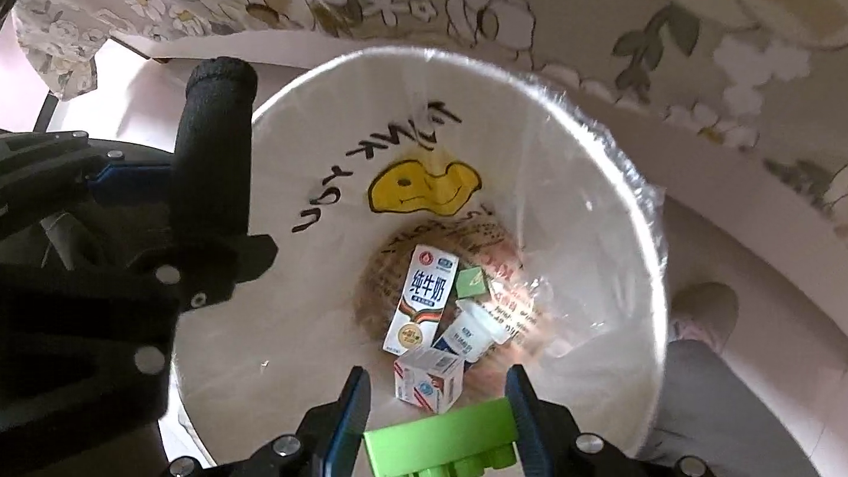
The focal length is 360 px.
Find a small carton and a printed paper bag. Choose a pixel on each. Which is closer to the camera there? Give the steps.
Small carton: at (432, 384), depth ≈ 32.9 cm
Printed paper bag: at (499, 255), depth ≈ 38.6 cm
Compare the depths: 32.9 < 38.6
Closer: small carton
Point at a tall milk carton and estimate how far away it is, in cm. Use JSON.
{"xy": [419, 297], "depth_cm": 38.1}
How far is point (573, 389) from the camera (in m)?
0.200
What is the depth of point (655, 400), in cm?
11.1
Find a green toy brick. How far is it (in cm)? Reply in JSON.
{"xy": [440, 444], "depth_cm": 9.2}
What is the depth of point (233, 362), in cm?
20.8
